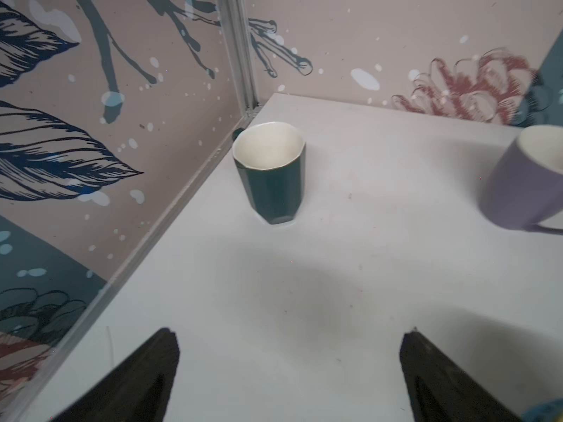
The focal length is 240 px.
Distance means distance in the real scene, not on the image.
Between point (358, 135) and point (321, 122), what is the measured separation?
0.273ft

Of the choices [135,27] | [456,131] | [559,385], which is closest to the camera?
[559,385]

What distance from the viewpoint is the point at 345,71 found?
0.486 meters

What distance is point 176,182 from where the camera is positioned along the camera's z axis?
17.71 inches

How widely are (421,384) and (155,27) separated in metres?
0.476

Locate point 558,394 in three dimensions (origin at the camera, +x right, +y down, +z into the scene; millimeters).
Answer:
(245, 151, 201)

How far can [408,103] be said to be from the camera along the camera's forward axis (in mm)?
482

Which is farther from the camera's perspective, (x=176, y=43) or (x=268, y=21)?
(x=268, y=21)

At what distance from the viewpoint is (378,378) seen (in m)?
0.223

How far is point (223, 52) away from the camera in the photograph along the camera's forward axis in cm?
49.6

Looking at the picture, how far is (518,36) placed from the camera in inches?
14.09

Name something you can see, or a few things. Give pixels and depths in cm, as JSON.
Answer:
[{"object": "dark green mug", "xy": [270, 176], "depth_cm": 25.2}]

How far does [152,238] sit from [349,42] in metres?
0.478

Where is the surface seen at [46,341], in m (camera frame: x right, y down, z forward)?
(-0.287, 0.151, 0.306)

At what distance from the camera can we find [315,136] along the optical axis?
1.489 ft

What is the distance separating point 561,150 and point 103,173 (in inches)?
22.22

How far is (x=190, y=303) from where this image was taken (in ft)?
0.935

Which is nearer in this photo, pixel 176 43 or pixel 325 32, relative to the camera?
pixel 176 43
